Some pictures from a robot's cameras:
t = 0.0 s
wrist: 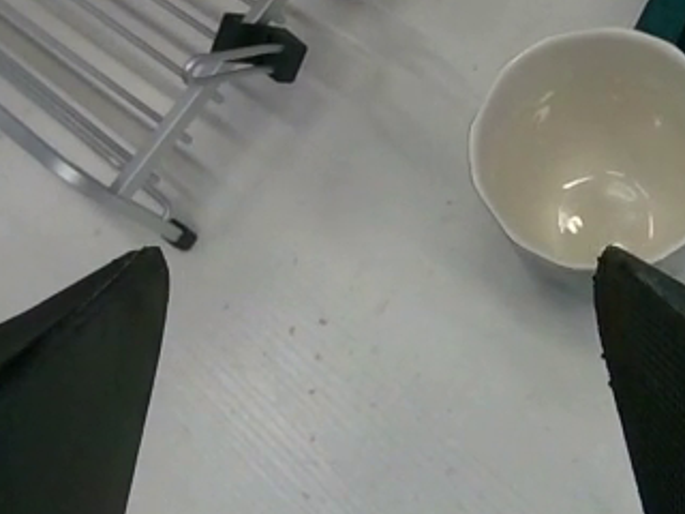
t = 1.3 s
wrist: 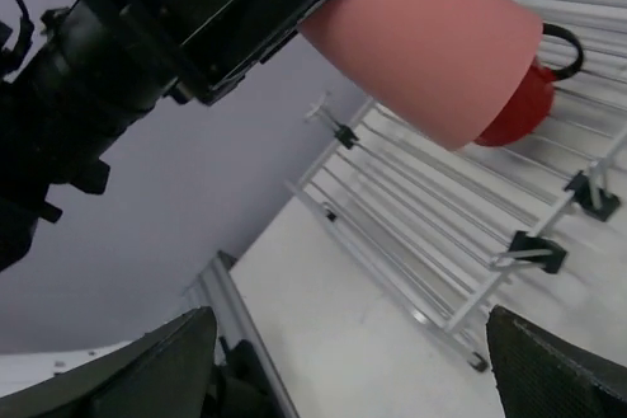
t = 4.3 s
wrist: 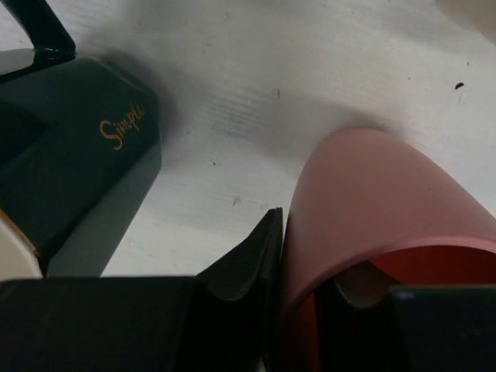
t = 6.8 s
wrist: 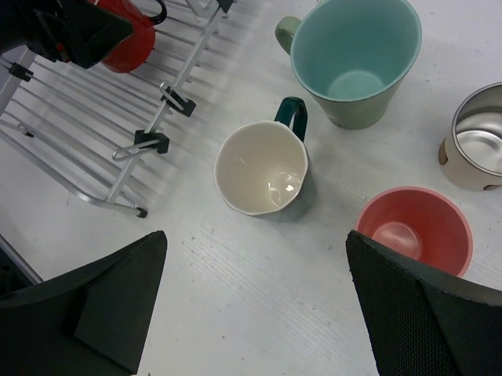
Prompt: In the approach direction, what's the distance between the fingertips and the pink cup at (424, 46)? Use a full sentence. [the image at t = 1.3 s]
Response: The forward offset of the pink cup at (424, 46) from the gripper's fingertips along the tool axis is 139 millimetres.

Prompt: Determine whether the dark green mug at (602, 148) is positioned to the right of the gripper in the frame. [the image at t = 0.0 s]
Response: Yes.

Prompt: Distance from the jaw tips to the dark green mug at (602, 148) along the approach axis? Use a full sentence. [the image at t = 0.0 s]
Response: In the gripper's forward direction, the gap from the tips to the dark green mug at (602, 148) measures 133 millimetres.

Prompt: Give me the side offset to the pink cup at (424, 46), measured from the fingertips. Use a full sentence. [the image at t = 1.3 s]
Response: The left/right displacement of the pink cup at (424, 46) relative to the tool tip is 35 millimetres to the right.

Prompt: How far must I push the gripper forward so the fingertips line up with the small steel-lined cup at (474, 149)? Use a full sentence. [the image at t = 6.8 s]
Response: Along the gripper's pointing direction, the small steel-lined cup at (474, 149) lies ahead of the fingertips by 149 millimetres.

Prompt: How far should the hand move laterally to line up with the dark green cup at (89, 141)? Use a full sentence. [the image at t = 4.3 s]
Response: The arm's lateral step to align the jaws with the dark green cup at (89, 141) is 60 millimetres to the left.

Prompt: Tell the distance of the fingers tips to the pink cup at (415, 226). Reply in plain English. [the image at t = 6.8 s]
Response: Straight-line range from the fingertips to the pink cup at (415, 226): 217 millimetres.

